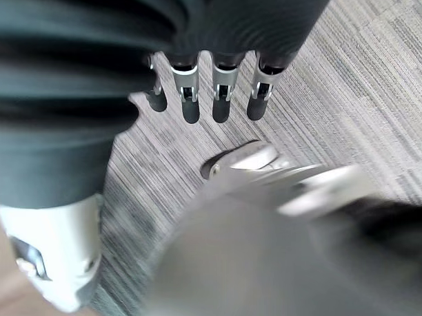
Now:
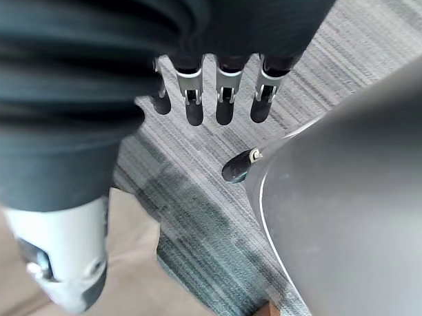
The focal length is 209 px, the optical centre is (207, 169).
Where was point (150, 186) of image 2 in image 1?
hidden
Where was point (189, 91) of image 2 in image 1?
on the gripper
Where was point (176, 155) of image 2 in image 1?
[119, 168]
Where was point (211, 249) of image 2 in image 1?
[143, 267]
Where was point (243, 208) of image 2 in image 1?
hidden
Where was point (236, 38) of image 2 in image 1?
on the gripper
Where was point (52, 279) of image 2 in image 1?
on the gripper
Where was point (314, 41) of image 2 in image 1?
hidden
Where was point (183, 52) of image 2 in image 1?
on the gripper
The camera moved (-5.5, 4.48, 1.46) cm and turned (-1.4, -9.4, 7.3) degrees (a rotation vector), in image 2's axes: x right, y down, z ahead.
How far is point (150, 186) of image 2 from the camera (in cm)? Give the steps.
Same point in image 1: hidden, so can't triangulate
Depth by eye: about 59.8 cm
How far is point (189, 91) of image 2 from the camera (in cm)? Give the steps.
Same point in image 1: it moves with the camera, so can't triangulate
Depth by eye: about 14.3 cm
